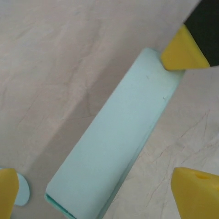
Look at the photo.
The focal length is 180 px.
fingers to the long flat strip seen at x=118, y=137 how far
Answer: 4.6 cm.
